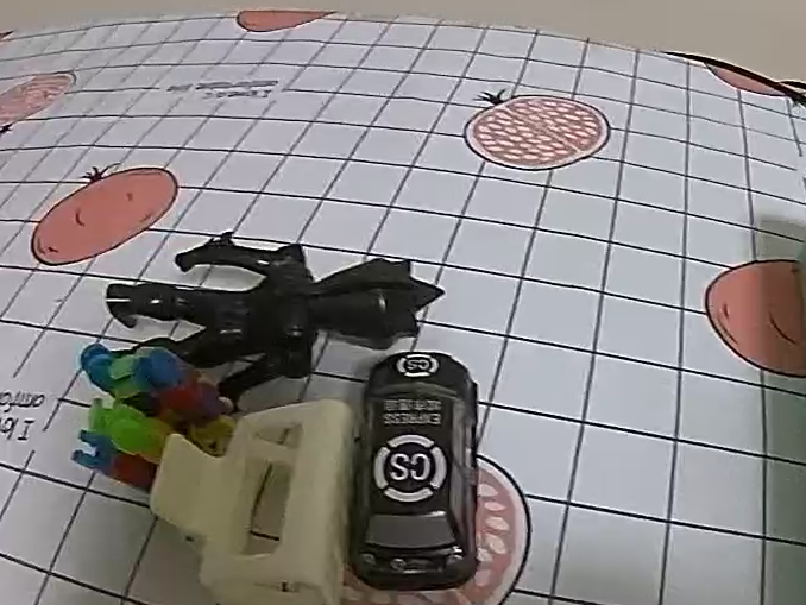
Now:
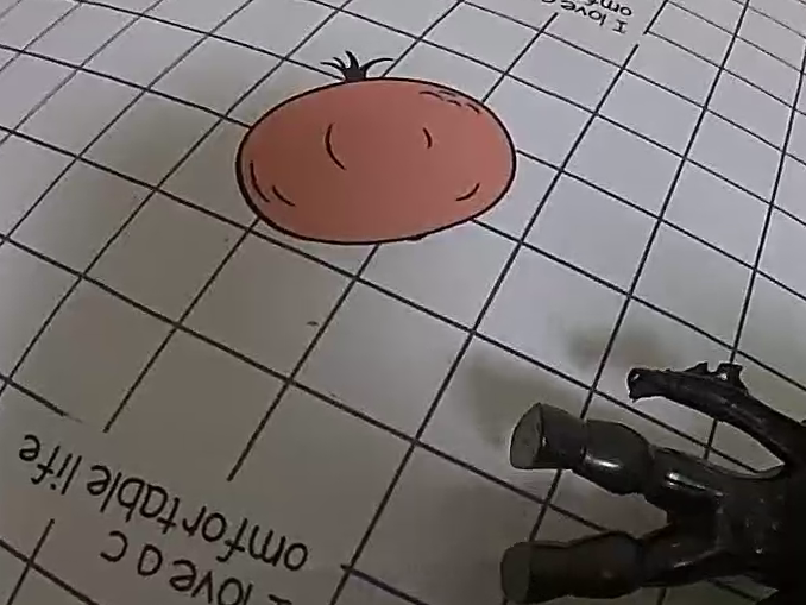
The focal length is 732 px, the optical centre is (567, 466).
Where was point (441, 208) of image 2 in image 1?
[131, 227]
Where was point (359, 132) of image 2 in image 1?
[94, 206]
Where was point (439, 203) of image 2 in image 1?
[130, 225]
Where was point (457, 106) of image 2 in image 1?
[148, 175]
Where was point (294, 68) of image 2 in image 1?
[64, 185]
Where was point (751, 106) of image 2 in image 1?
[353, 107]
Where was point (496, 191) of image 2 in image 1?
[162, 210]
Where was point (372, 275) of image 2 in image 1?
[91, 270]
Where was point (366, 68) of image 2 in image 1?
[103, 172]
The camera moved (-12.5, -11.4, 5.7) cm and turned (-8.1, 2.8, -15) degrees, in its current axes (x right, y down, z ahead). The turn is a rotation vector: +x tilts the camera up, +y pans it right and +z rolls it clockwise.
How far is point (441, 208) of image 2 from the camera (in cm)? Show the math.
In image 1: (131, 227)
Lens distortion: too large to triangulate
Estimated depth ~ 16.6 cm
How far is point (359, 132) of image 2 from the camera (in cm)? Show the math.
In image 1: (94, 206)
Lens distortion: too large to triangulate
Estimated depth ~ 16.9 cm
